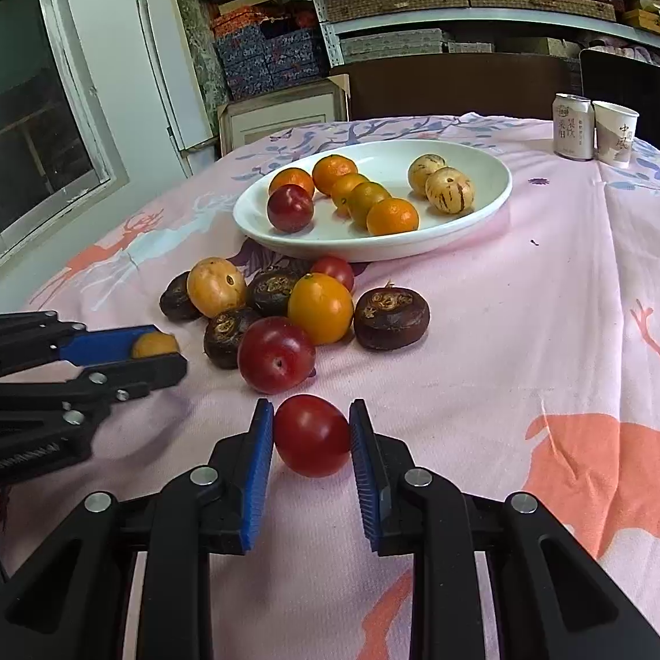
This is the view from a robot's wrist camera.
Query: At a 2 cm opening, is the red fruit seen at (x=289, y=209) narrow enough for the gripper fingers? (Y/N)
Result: N
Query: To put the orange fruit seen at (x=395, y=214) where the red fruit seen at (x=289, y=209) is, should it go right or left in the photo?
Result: left
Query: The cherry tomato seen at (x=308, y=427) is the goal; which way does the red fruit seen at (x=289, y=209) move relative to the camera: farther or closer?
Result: closer
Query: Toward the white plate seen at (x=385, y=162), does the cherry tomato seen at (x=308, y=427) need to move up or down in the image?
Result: up
